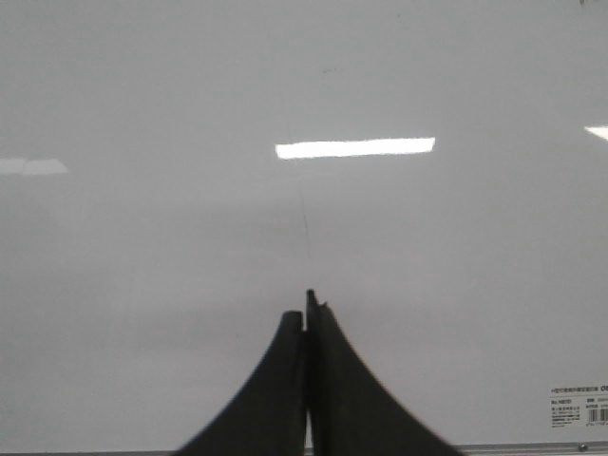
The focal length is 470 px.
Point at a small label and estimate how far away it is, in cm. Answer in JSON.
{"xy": [578, 404], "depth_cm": 29.9}
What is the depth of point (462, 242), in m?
0.295
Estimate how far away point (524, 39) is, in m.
0.290
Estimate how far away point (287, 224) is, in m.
0.301
